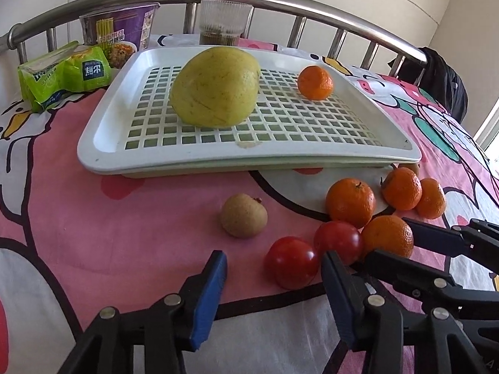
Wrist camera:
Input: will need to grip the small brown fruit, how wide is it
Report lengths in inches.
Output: 1.1
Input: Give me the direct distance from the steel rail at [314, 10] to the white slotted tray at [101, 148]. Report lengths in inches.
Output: 24.0
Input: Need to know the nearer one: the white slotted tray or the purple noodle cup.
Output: white slotted tray
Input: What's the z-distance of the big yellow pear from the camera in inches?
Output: 5.5
